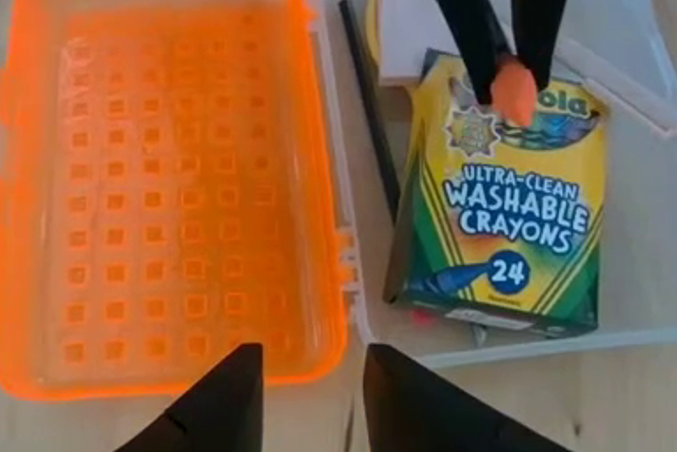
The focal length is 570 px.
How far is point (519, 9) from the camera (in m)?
0.147
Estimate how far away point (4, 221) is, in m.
0.237
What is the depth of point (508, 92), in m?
0.154
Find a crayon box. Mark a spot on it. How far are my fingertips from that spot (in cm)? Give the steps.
Where the fingertips would meet: pixel (313, 380), depth ~ 11.0 cm
Crayon box: pixel (506, 195), depth ~ 21.3 cm
Forward = object depth - fingertip depth = 21.3 - 11.0 = 10.3 cm
Right of the fingertips ~ 8.2 cm
Down from the fingertips ~ -5.1 cm
Straight-line distance = sqrt(forward**2 + right**2 + down**2) = sqrt(10.3**2 + 8.2**2 + (-5.1)**2) = 14.1 cm
